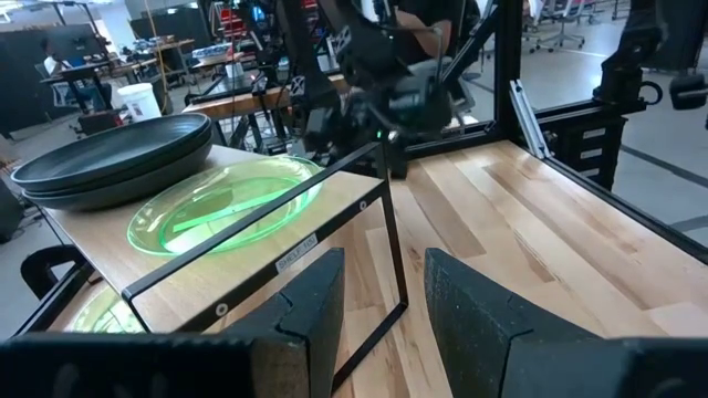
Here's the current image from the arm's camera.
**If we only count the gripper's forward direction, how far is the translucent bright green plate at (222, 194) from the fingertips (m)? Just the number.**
0.221

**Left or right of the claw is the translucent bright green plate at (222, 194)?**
left

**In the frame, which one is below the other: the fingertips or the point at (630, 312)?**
the point at (630, 312)

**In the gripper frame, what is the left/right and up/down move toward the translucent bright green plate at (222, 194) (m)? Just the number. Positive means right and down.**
(-0.136, 0.052)

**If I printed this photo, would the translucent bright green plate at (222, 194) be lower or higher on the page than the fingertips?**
higher

